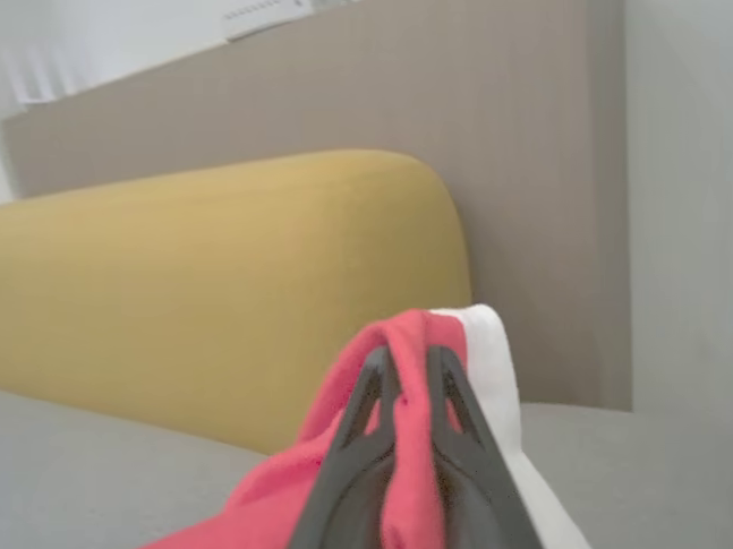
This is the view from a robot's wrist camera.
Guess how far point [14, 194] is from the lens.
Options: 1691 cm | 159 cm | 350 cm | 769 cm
159 cm
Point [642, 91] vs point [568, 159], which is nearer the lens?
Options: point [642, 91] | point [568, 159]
point [568, 159]
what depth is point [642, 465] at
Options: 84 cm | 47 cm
47 cm
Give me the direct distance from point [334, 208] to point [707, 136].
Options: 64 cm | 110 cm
64 cm
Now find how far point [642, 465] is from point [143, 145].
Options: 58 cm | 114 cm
114 cm
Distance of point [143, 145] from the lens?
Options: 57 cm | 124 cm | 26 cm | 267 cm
124 cm
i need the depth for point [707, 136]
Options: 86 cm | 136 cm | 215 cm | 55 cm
86 cm
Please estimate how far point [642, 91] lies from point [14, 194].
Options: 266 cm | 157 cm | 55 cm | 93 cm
157 cm
